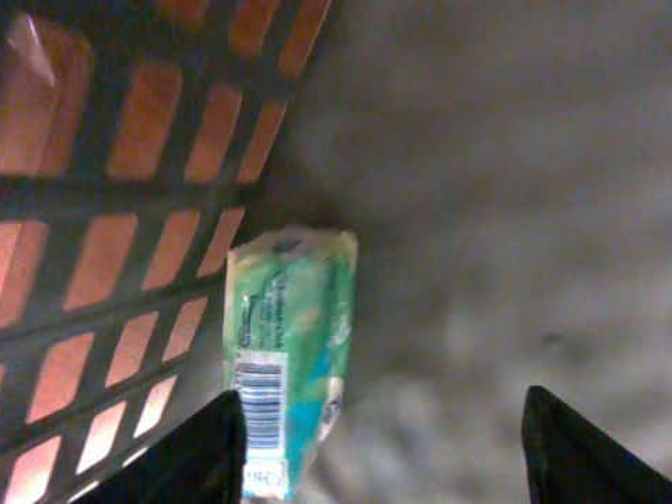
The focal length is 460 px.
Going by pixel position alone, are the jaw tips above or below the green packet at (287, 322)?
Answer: below
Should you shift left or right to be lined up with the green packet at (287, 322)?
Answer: left
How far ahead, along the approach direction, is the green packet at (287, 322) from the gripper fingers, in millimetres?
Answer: 32
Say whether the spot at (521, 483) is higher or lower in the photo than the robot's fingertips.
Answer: lower
